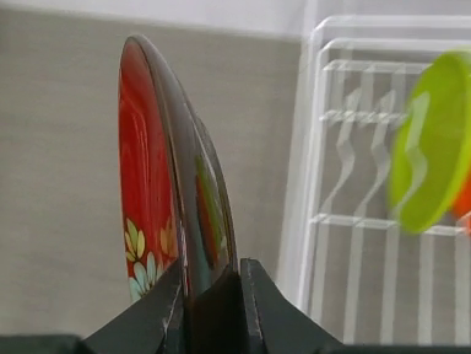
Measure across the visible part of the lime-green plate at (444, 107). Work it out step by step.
Actual size ≈ 14.2 cm
Edge pixels: (405, 229), (470, 54)
Size in the image = √((470 - 405)² + (229 - 54)²) = 187 px
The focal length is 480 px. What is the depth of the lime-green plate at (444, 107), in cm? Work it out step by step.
Distance from the camera = focal length × actual size / size in the image = 480 × 14.2 / 187 = 36.4 cm
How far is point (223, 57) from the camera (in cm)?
54.5
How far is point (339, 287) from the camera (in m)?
0.44
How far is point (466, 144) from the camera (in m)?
0.32
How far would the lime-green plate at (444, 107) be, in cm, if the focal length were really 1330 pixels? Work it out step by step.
Distance from the camera = focal length × actual size / size in the image = 1330 × 14.2 / 187 = 101.0 cm
